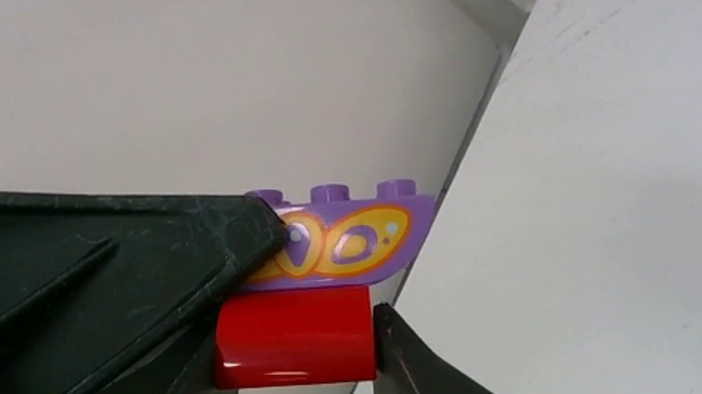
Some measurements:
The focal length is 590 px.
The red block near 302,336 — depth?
around 118 mm
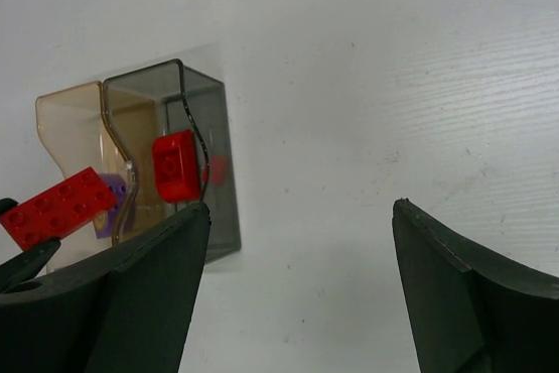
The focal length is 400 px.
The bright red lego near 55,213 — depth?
around 258 mm
